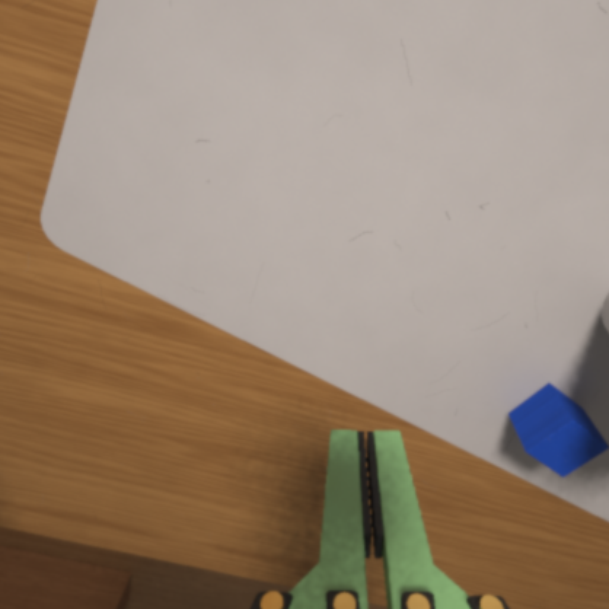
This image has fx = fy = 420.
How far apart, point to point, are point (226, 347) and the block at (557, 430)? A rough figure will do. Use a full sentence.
The distance from point (226, 347) to the block at (557, 430) is 22 centimeters.

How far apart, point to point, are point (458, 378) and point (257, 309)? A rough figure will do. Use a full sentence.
The distance from point (458, 378) to point (257, 309) is 15 centimeters.

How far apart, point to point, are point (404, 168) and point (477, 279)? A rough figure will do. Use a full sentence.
The distance from point (404, 168) to point (477, 279) is 8 centimeters.

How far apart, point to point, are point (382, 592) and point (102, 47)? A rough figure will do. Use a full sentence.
The distance from point (382, 592) to point (102, 47) is 49 centimeters.

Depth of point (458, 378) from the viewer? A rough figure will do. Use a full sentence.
The distance between the camera and point (458, 378) comes out to 29 centimeters.

